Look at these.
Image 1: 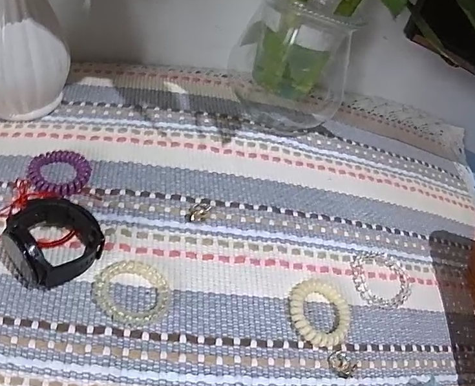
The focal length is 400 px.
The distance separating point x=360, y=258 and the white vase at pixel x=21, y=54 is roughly 0.351 metres.
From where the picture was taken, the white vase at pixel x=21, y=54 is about 0.302 metres away.
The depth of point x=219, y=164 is 0.382 metres.
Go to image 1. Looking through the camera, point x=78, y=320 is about 0.243 metres away.
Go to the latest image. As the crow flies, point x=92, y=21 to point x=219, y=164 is 0.231 metres.
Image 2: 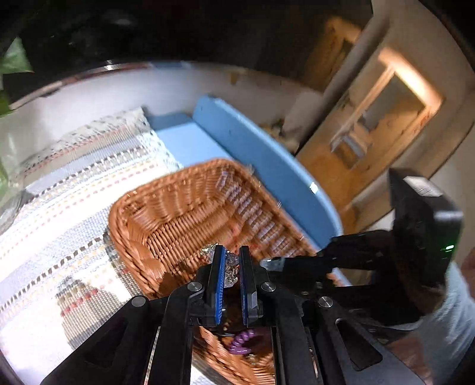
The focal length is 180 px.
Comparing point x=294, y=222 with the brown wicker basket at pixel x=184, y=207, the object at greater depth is point x=294, y=222.
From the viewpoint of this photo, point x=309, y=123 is 1.203 metres away.
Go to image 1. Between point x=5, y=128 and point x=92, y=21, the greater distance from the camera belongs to point x=92, y=21.
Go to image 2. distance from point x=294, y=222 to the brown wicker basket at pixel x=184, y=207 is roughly 0.214 metres
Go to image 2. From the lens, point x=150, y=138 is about 0.313 metres away.
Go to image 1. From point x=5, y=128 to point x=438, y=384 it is 0.473 metres.
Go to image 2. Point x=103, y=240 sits 0.190 metres from the camera.
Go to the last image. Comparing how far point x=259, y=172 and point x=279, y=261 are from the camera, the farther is point x=259, y=172.
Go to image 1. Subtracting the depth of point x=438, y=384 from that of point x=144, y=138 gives 0.085 metres.
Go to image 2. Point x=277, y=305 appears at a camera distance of 0.066 metres.
